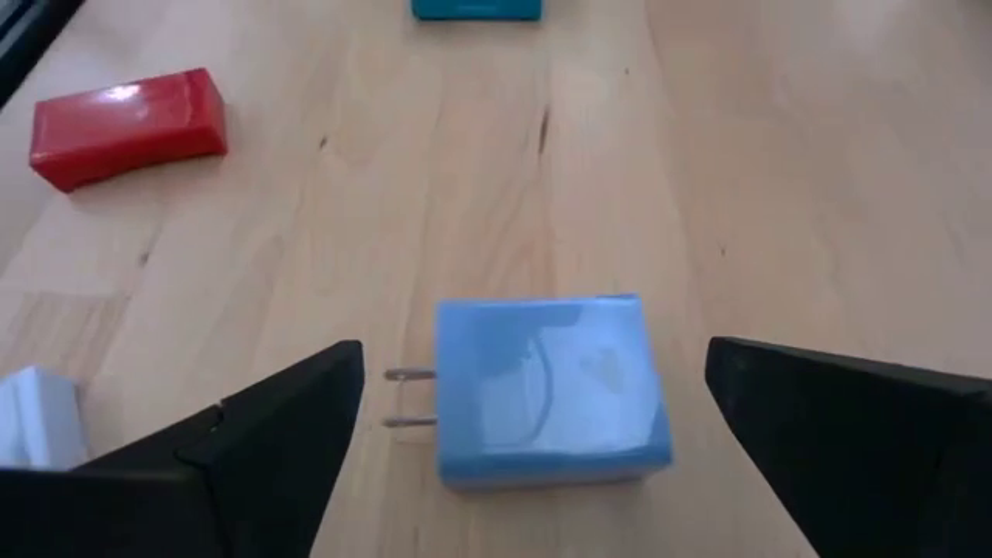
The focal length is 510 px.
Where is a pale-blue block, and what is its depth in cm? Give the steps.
Location: (552, 386)
Endpoints: (435, 395), (661, 388)
Size in pixels = √((661 − 435)² + (395 − 388)²) = 226 px
Physical size ≈ 5.5 cm
Distance = focal length × physical size / size in pixels = 510 × 5.5 / 226 = 12.4 cm
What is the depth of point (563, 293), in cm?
16.7
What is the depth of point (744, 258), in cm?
17.4
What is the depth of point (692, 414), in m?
0.147
